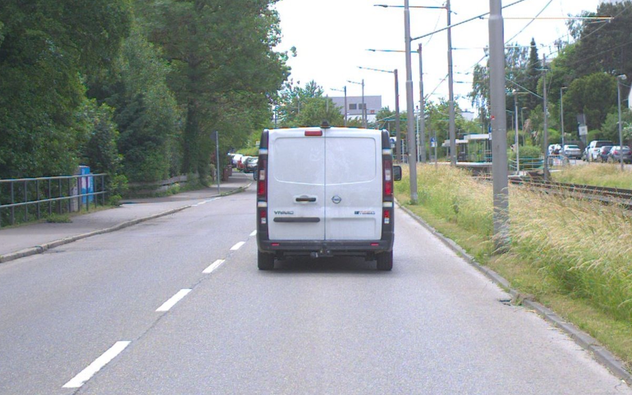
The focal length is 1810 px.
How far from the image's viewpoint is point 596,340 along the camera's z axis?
49.6 ft

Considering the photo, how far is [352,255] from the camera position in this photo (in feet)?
76.6

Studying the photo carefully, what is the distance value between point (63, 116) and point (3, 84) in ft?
9.54

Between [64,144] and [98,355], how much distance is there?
128 ft

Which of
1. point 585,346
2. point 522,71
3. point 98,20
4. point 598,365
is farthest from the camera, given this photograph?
point 98,20

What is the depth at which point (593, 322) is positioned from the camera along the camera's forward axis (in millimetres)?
16273

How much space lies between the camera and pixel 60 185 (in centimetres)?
5308

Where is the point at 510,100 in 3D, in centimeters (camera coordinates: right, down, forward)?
(277, -137, 2578)

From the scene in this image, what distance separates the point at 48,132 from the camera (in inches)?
1912

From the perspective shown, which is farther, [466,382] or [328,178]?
[328,178]

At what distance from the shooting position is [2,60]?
4332 cm

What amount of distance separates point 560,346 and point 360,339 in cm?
170

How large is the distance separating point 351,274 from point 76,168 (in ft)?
100

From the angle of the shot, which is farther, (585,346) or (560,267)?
(560,267)

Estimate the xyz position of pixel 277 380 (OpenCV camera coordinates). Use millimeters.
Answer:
(-268, 1275, 12746)

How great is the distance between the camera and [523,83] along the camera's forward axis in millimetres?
25843

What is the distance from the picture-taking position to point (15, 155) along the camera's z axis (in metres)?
47.2

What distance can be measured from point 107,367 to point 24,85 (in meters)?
34.4

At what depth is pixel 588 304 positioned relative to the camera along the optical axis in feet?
60.6

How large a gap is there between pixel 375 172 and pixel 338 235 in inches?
36.6

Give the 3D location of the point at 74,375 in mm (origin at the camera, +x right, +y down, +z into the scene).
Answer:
(-1728, 1261, 13019)

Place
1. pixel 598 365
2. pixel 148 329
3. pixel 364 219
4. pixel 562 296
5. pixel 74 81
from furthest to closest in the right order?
pixel 74 81 > pixel 364 219 > pixel 562 296 > pixel 148 329 > pixel 598 365

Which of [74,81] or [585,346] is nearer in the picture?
[585,346]
